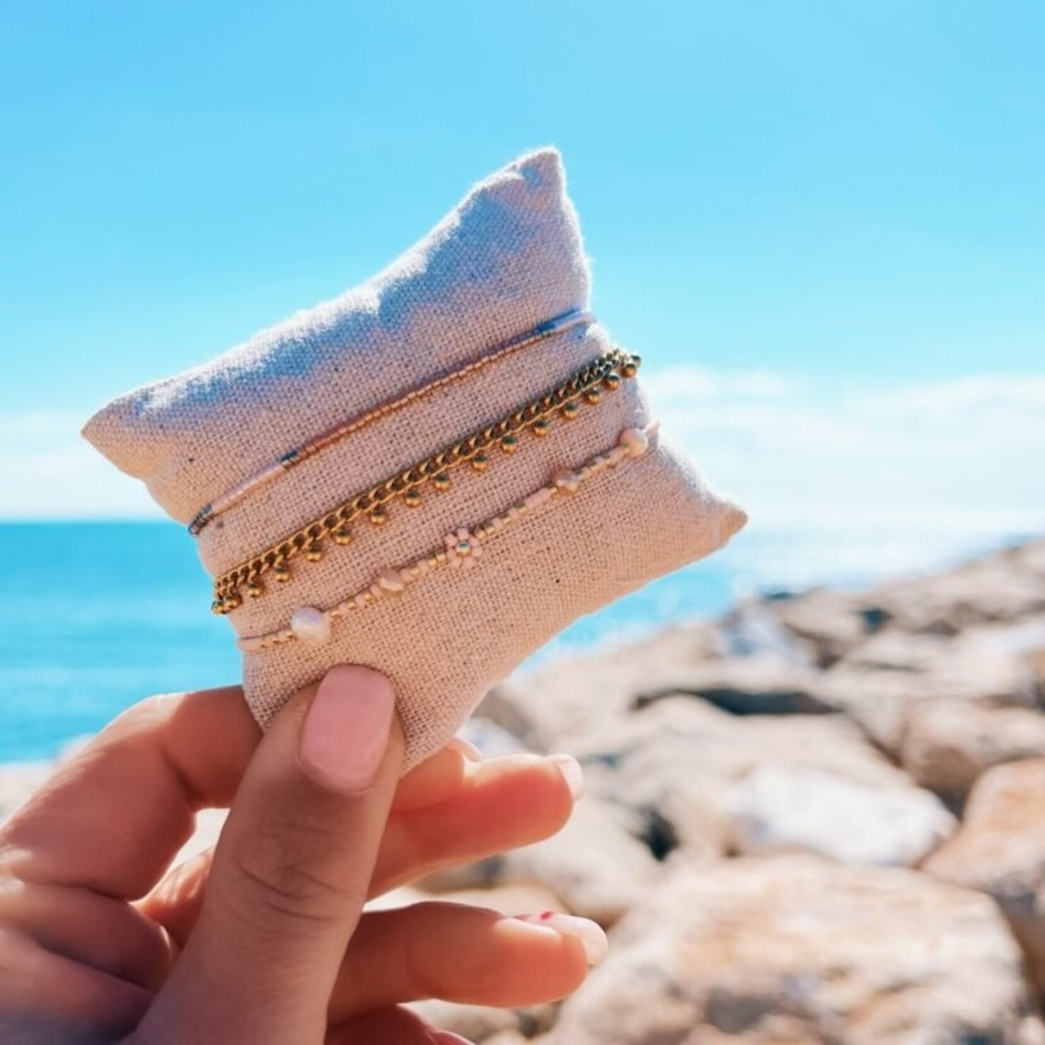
**Question:** How far is it from the gold ball chain bracelet seen at [418, 477] over to the linen display pillow seen at [423, 463]?
**Answer:** 0.2 centimetres

**Question:** Can you estimate how wide the linen display pillow actually is?
A. 9.7 centimetres B. 6.7 centimetres
**Answer:** B

